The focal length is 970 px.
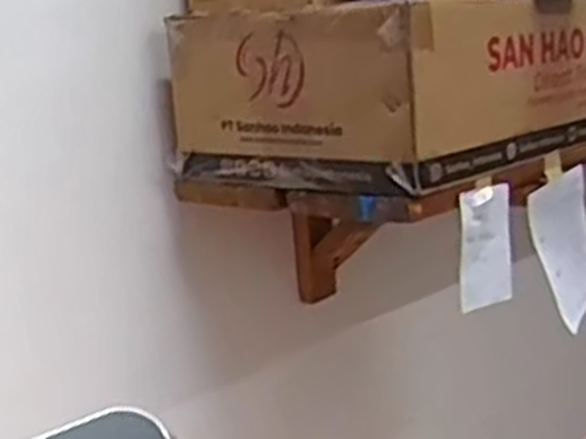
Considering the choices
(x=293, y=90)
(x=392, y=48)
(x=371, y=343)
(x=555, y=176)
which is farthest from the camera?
(x=371, y=343)

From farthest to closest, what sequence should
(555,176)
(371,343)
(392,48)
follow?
(371,343) → (555,176) → (392,48)

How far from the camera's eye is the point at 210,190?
3.102 feet

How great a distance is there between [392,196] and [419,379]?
591mm

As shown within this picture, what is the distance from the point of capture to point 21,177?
93.1 cm

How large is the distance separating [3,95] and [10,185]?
0.088 meters

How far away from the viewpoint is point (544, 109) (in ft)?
2.951

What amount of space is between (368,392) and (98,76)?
614 millimetres

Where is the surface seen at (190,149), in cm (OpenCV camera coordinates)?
(-9.9, -6.8, 94.4)

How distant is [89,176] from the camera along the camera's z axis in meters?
0.966

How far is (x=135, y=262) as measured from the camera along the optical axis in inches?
41.12

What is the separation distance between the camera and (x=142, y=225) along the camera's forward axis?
1010mm

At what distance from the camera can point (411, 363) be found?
1312 mm

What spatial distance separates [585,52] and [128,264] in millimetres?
517

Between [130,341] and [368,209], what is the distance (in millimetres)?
377

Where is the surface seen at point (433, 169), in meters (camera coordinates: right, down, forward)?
(0.114, -0.040, 0.787)

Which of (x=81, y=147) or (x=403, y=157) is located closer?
(x=403, y=157)

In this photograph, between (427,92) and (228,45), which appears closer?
(427,92)

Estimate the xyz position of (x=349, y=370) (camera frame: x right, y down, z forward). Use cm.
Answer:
(7.7, 20.4, 132.0)

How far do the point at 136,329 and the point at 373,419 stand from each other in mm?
421

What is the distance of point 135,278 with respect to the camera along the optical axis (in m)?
1.050

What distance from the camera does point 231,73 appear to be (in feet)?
2.891

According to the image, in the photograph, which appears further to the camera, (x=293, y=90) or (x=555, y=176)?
(x=555, y=176)
